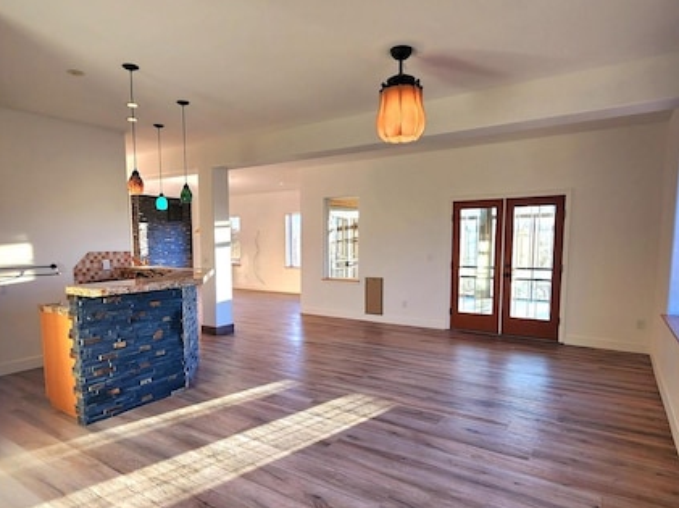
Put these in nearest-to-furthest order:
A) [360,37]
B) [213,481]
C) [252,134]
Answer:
[213,481] → [360,37] → [252,134]

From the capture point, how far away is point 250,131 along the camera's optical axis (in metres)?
5.83

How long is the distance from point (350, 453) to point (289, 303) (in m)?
6.83

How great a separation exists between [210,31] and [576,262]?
5.26m

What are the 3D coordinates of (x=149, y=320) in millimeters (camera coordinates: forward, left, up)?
(3798, 1659, -582)

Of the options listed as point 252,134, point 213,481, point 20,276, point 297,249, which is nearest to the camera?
point 213,481

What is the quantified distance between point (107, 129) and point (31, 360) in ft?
9.38

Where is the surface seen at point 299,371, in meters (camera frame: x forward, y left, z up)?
(4.76, 0.45, -1.28)

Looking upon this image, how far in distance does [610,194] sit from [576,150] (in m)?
0.70

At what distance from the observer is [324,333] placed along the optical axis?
22.2ft

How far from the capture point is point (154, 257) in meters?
10.2

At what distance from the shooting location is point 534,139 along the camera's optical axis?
6.30 m

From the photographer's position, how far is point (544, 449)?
3.03 m

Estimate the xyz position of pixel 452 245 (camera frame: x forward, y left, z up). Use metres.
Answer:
(7.00, -1.70, 0.10)

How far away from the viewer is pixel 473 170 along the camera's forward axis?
679 centimetres

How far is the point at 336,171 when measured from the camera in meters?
8.07

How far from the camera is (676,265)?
13.5 ft

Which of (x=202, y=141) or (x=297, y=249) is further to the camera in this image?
(x=297, y=249)

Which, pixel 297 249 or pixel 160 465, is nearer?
pixel 160 465

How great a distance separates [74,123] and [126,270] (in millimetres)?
1776

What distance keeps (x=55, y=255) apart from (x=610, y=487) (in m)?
5.57

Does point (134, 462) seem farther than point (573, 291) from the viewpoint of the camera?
No

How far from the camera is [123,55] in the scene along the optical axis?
3.45m
